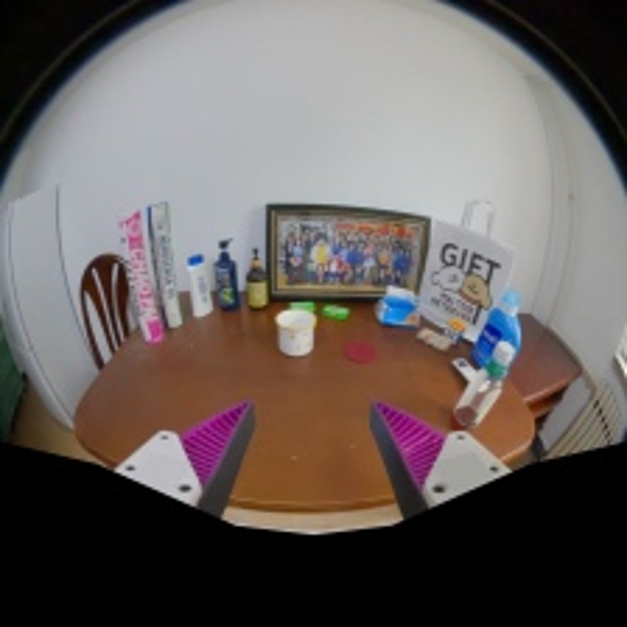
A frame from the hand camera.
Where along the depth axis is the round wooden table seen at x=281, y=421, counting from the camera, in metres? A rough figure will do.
0.44 m, roughly.
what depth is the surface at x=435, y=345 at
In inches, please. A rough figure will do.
The surface at x=435, y=345 sits about 26 in away.
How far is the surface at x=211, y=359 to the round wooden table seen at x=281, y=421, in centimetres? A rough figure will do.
It comes to 26 cm.
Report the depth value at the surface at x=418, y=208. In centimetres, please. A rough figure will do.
Somewhere near 82 cm.
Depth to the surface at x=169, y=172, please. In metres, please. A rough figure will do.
Close to 0.69 m.
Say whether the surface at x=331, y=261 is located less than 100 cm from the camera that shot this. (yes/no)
yes
